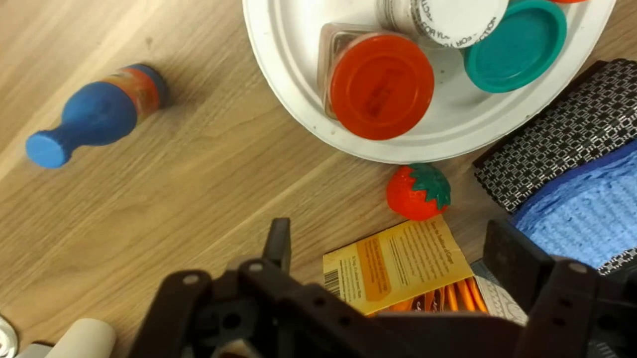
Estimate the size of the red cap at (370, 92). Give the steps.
True span ≈ 4.3 cm
Edges: (334, 111), (429, 63)
Apparent span = √((429 - 334)² + (111 - 63)²) = 106 px
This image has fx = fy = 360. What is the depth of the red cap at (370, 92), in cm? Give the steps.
Distance from the camera = focal length × true span / apparent span = 360 × 4.3 / 106 = 14.6 cm
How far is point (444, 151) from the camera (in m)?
0.265
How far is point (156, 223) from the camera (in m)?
0.315
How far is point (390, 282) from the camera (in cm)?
26.8
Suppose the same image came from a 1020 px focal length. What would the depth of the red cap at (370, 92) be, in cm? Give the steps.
Distance from the camera = focal length × true span / apparent span = 1020 × 4.3 / 106 = 41.4 cm
